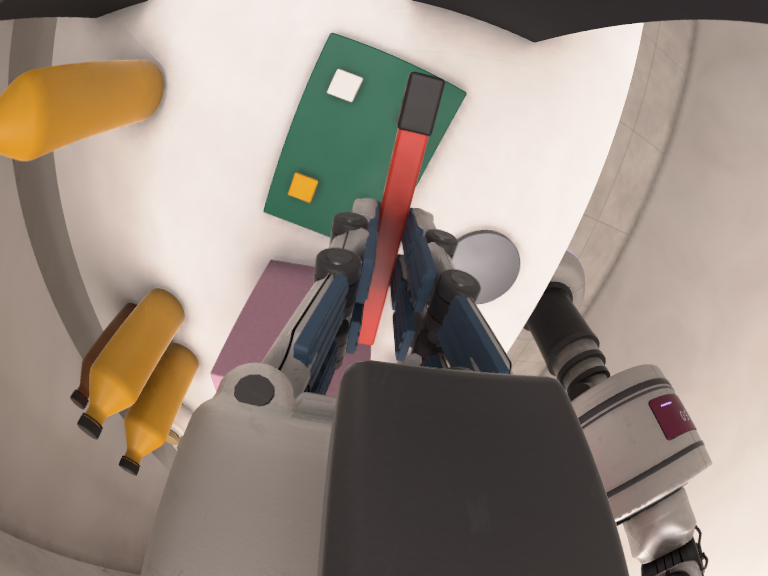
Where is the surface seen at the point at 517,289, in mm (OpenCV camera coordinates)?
(179, 2, 383)

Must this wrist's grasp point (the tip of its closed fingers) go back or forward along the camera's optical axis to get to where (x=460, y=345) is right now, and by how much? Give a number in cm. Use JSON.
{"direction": "back", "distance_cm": 6.2}

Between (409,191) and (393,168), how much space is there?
14 millimetres

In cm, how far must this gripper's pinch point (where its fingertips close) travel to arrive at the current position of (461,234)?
21.3

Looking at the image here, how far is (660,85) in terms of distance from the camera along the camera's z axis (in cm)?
70.4

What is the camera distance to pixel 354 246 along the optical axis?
10.7 cm

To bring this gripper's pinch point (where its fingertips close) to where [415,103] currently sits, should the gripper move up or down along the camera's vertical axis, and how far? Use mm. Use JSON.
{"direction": "up", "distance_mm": 66}

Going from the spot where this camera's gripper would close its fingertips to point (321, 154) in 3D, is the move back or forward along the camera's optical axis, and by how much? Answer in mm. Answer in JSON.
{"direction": "forward", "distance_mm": 124}

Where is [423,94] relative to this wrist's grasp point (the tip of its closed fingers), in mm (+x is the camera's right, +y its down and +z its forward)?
(16, -70, -38)

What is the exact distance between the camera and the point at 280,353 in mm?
66

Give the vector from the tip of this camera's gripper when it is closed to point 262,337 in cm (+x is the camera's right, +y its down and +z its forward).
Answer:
(-10.8, 5.7, 10.3)

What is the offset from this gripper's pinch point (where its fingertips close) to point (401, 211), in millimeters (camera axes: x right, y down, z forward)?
(8, -24, -5)

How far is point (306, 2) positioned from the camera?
0.625 ft

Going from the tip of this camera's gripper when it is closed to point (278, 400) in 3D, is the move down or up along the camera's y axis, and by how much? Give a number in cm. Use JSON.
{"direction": "down", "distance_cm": 3.3}

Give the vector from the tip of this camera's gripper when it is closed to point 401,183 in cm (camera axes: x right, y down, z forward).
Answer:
(0.7, -3.6, -1.3)

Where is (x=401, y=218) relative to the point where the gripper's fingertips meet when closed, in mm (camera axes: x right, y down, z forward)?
(8, -21, -3)

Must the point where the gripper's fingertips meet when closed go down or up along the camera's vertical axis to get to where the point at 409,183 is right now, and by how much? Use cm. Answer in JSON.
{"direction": "up", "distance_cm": 3.6}

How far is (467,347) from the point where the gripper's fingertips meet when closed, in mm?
75

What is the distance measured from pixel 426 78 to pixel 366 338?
15.1 cm
